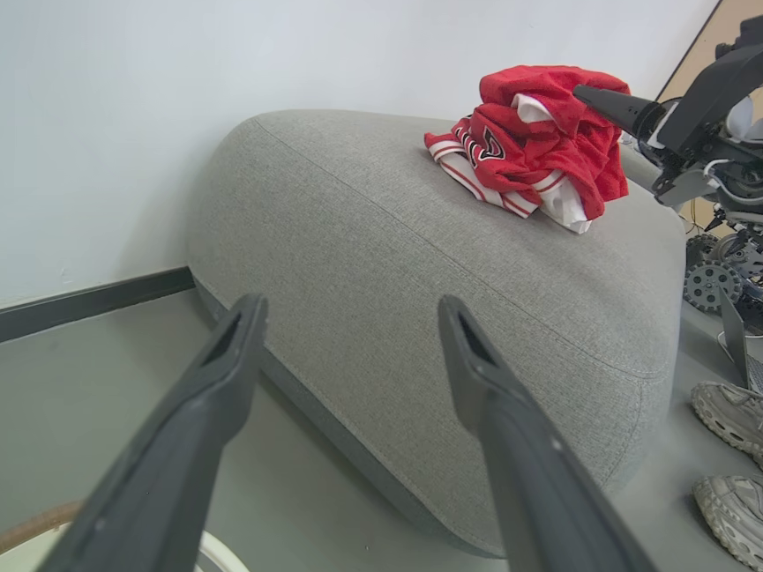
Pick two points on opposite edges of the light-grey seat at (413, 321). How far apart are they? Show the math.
True size ≈ 54.6 cm
Opposite edges: (185, 246), (669, 406)
Size in the image = √((669 - 185)² + (406 - 246)²) = 510 px
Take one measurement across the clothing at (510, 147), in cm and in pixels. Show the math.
True size ≈ 19.9 cm
Opposite edges: (425, 146), (618, 150)
Size in the image = √((618 - 425)² + (150 - 146)²) = 193 px
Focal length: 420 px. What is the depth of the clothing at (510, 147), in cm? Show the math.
Distance = focal length × true size / size in the image = 420 × 19.9 / 193 = 43.3 cm
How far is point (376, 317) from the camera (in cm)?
40.1
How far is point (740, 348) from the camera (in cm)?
115.6
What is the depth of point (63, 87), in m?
0.396
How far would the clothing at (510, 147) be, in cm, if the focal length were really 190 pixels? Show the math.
Distance = focal length × true size / size in the image = 190 × 19.9 / 193 = 19.6 cm
